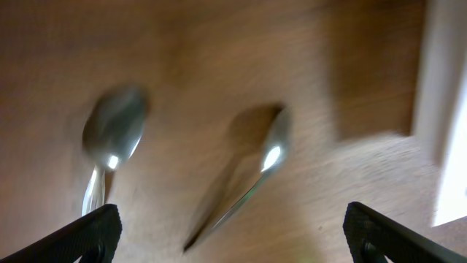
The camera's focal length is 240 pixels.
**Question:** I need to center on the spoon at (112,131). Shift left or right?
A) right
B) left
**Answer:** B

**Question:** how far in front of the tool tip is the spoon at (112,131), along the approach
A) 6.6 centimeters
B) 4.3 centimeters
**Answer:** B

